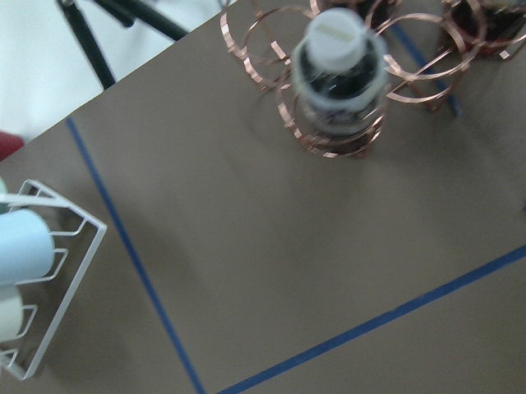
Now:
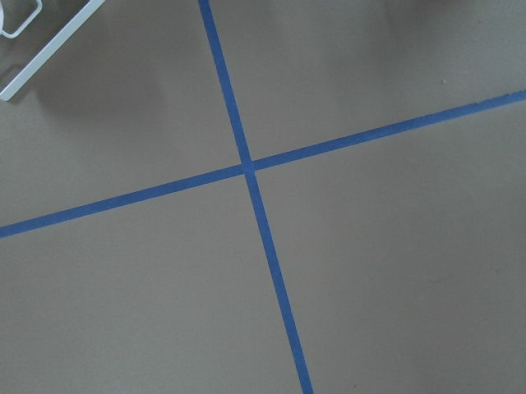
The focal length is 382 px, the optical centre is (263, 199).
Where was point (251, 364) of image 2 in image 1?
out of view
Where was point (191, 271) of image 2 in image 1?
out of view
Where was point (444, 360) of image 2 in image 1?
out of view
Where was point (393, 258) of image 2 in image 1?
out of view
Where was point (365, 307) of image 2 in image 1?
out of view
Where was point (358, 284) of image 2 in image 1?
out of view
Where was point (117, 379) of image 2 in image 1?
out of view
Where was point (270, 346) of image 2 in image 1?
out of view
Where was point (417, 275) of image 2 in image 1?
out of view
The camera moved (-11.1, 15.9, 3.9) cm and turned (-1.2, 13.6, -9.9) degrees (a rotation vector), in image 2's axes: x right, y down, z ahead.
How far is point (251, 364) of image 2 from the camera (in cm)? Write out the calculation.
Same point in image 1: out of view, so can't triangulate
Depth by eye ≈ 36.5 cm
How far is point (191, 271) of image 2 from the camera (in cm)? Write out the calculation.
Same point in image 1: out of view, so can't triangulate
Depth by eye ≈ 36.4 cm
